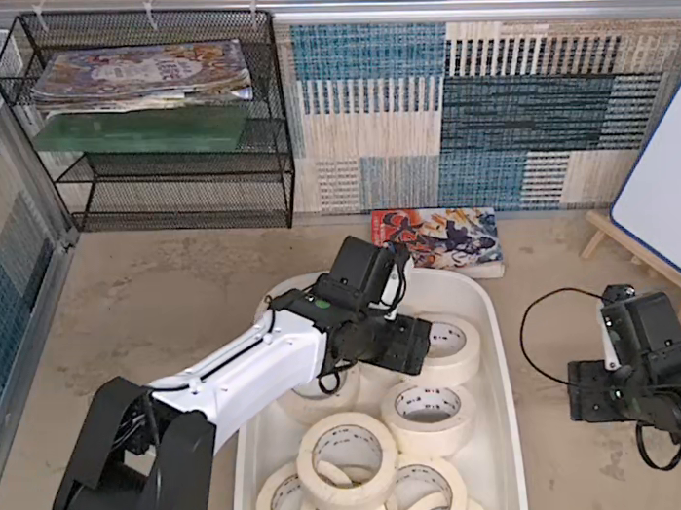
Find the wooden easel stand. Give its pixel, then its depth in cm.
(603, 228), 111.6 cm
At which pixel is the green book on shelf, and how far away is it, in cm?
(197, 127), 104.1 cm
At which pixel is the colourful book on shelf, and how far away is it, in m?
(195, 70), 0.878 m
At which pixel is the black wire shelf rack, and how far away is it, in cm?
(171, 112), 82.8 cm
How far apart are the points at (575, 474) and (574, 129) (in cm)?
53.6
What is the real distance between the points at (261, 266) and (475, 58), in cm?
45.7
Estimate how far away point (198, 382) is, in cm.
55.3
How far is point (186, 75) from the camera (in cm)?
86.0
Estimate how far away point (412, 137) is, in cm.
116.4
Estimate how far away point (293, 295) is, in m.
0.72
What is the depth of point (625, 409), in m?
0.75
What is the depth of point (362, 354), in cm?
81.3
